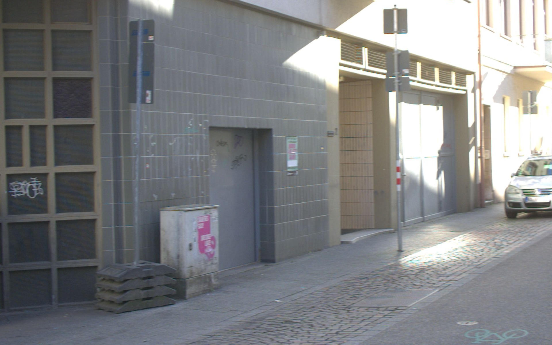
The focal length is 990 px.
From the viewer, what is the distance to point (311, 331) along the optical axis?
29.7ft

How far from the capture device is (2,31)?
10.2m

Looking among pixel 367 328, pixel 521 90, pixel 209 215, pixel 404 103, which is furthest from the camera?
pixel 521 90

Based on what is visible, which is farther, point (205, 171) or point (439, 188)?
point (439, 188)

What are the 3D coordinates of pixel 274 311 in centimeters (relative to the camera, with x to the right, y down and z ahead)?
(0, 150, 1045)

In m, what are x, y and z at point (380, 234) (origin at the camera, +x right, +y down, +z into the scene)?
(1.95, 1.19, 18.02)

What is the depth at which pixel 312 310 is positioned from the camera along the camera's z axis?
10541 millimetres

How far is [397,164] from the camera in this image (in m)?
19.2

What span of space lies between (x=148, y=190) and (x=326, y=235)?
17.7 feet

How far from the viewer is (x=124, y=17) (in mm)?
10700

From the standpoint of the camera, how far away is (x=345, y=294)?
11.5 meters

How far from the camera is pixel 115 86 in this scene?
10.6 m

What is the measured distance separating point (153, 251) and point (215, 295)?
0.90 m

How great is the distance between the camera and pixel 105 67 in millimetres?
10592

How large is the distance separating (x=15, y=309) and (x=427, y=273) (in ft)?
17.9

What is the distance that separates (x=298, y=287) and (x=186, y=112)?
253 cm

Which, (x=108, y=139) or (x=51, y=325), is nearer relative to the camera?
(x=51, y=325)

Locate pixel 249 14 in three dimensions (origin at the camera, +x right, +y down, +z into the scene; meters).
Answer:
(-0.32, -2.06, 13.23)

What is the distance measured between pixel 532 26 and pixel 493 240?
56.8 ft

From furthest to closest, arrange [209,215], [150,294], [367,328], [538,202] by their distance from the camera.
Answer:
[538,202], [209,215], [150,294], [367,328]

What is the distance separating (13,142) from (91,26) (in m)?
1.49

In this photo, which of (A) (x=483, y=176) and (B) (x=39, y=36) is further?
(A) (x=483, y=176)

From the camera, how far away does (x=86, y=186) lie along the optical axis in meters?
10.7
